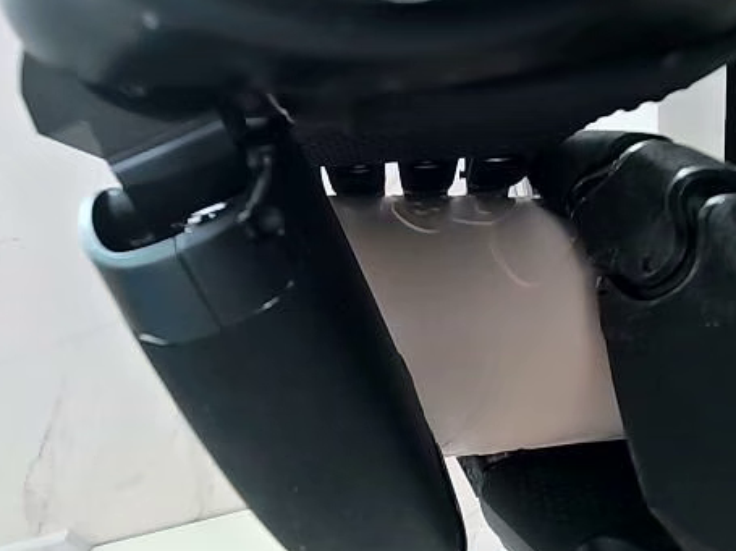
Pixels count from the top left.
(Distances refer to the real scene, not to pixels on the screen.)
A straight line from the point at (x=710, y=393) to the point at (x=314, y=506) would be 3 inches long.
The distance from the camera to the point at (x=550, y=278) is 4 inches.
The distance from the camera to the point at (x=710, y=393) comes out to 3 inches.
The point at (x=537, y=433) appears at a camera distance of 4 inches.
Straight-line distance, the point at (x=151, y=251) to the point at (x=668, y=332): 3 inches.
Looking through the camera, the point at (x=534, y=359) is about 4 inches away.
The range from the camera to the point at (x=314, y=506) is 3 inches.
